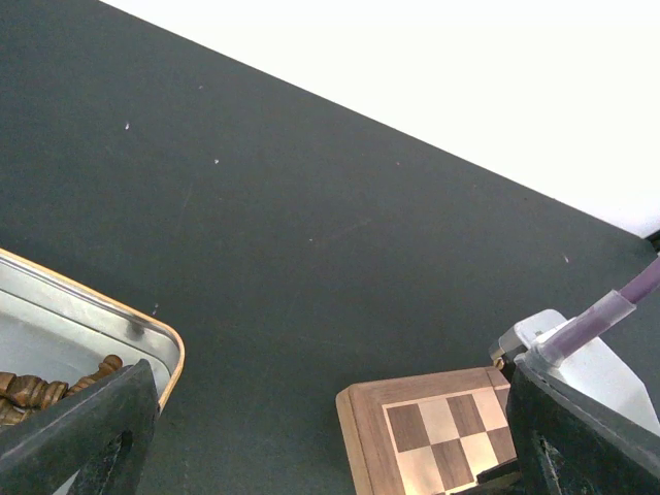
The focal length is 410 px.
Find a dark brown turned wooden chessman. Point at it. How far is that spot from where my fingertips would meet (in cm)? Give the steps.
Where the fingertips would meet: at (334, 389), depth ≈ 9.6 cm
Dark brown turned wooden chessman: at (26, 391), depth ≈ 21.8 cm
Forward = object depth − fingertip depth = 21.8 − 9.6 = 12.2 cm
Right of the fingertips ≈ -16.7 cm
Down from the fingertips ≈ 4.4 cm
Distance = √(forward² + right² + down²) = √(12.2² + (-16.7)² + 4.4²) = 21.1 cm
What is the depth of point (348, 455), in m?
0.29
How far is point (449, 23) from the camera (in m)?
0.50
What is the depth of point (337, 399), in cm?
31.0
